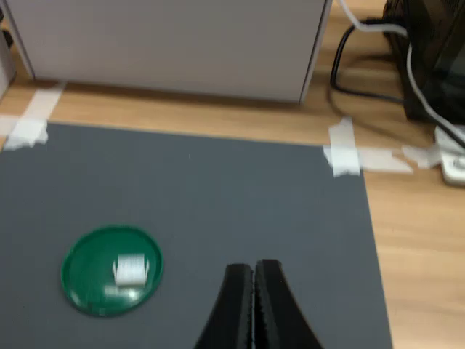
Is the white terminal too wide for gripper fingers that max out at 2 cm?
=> yes
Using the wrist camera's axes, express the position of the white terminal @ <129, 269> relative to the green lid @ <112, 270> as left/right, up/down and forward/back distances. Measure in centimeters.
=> right 1.6 cm, up 0.2 cm and back 0.1 cm
